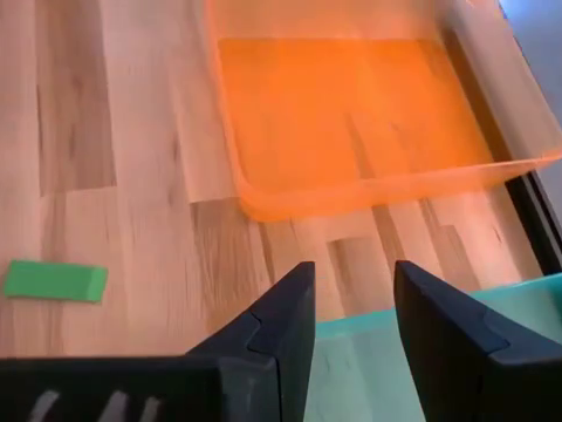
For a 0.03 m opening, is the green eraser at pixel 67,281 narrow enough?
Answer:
Yes.
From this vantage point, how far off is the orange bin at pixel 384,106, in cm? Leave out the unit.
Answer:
35
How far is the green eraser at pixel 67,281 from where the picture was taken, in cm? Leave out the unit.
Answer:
22
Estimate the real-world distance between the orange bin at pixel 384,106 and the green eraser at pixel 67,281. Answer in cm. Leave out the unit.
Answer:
28
